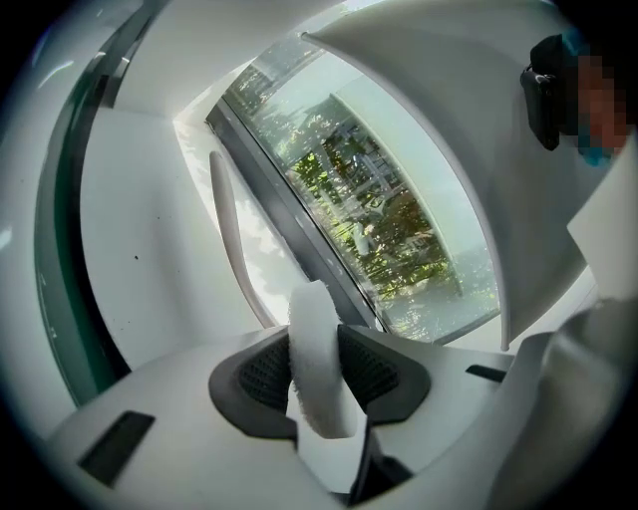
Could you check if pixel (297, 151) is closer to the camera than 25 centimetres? no
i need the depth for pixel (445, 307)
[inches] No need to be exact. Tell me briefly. Measured from the camera, pixel (445, 307) is 15 inches away.
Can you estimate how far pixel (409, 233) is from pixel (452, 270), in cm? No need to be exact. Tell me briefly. A straight line from pixel (452, 270) to pixel (409, 233) would be 18 centimetres long.
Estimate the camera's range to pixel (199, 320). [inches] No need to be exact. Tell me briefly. In camera coordinates, pixel (199, 320) has a depth of 5 inches.
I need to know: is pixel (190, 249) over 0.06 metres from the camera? yes
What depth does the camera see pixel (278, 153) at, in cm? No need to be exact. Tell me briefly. From the lens, pixel (278, 153) is about 42 centimetres away.
